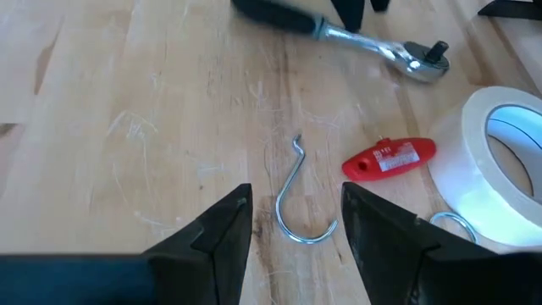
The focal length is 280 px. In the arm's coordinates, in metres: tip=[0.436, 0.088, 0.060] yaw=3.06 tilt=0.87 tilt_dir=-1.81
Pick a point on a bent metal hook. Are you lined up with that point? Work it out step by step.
Bent metal hook: at (279, 207)
Where the gripper would land, going straight down: (269, 233)
Gap right in the image ≈ 0.007 m
Gap up in the image ≈ 0.017 m
Image right, in the arm's axes = (cos(yaw), sin(yaw)) = (cos(3.06), sin(3.06)) = (-0.997, 0.082)
Image up, in the arm's axes = (-sin(yaw), cos(yaw)) = (-0.082, -0.997)
Move = gap right * image right + gap up * image up = 0.007 * (-0.997, 0.082) + 0.017 * (-0.082, -0.997) = (-0.008, -0.016) m
Goal = tip + move = (0.436, 0.088) + (-0.008, -0.016) = (0.428, 0.072) m
Length of the move = sqrt((-0.008)^2 + (-0.016)^2) = 0.018 m
Lined up (within 0.02 m)? 0.018 < 0.02, so yes
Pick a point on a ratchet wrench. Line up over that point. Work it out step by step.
Ratchet wrench: at (340, 31)
Where the gripper would land, going straight down: (269, 233)
Gap right in the image ≈ 0.059 m
Gap up in the image ≈ 0.169 m
Image right, in the arm's axes = (cos(yaw), sin(yaw)) = (cos(3.06), sin(3.06)) = (-0.997, 0.082)
Image up, in the arm's axes = (-sin(yaw), cos(yaw)) = (-0.082, -0.997)
Move = gap right * image right + gap up * image up = 0.059 * (-0.997, 0.082) + 0.169 * (-0.082, -0.997) = (-0.073, -0.164) m
Goal = tip + move = (0.436, 0.088) + (-0.073, -0.164) = (0.363, -0.076) m
Length of the move = sqrt((-0.073)^2 + (-0.164)^2) = 0.180 m
Lined up already (within 0.02 m)? 0.180 >= 0.02, so no
